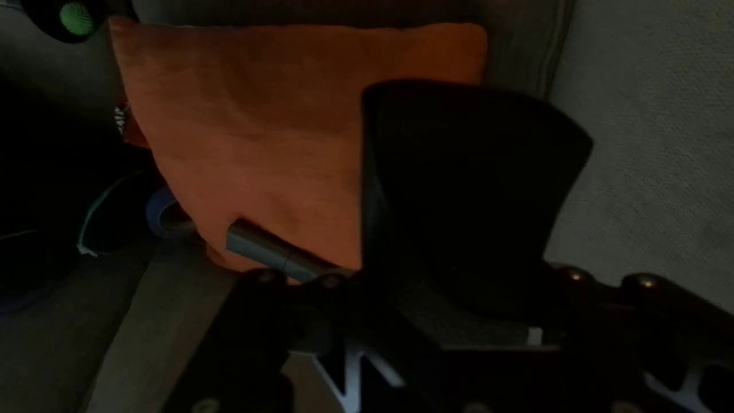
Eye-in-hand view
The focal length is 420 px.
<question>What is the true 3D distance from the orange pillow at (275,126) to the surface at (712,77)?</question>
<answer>~34.3 cm</answer>
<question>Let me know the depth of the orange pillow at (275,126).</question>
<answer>It's roughly 41.8 cm from the lens.</answer>
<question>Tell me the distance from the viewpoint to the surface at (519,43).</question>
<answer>It's roughly 44.3 cm from the lens.</answer>
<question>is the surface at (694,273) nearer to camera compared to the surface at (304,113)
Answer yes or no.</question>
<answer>Yes</answer>
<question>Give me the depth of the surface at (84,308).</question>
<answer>I'd estimate 65.2 cm.</answer>
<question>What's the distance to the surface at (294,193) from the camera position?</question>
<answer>The surface at (294,193) sits about 45.1 cm away.</answer>
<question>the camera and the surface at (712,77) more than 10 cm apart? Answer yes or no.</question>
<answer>Yes</answer>
